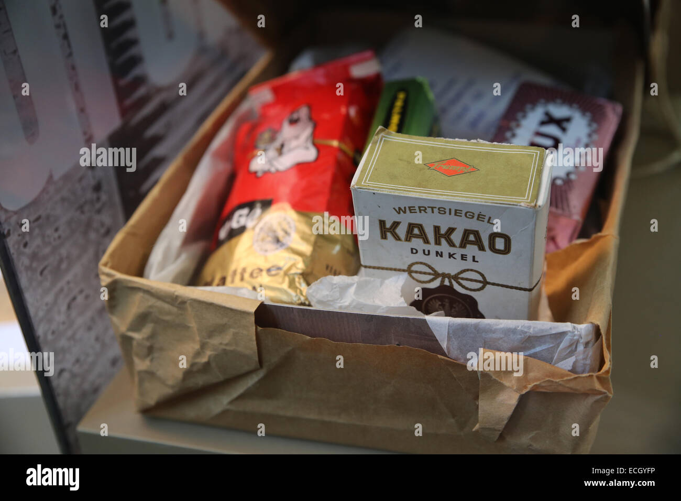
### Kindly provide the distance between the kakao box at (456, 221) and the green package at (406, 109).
About 14.9 centimeters.

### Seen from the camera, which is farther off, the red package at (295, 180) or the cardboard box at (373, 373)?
The red package.

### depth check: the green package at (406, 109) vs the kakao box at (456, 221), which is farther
The green package.

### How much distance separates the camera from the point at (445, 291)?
About 48.6 centimeters.

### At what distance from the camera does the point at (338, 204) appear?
About 54.3 centimeters.

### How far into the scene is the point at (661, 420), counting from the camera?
About 51.6 centimeters.

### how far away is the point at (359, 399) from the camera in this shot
About 48.7 centimeters.

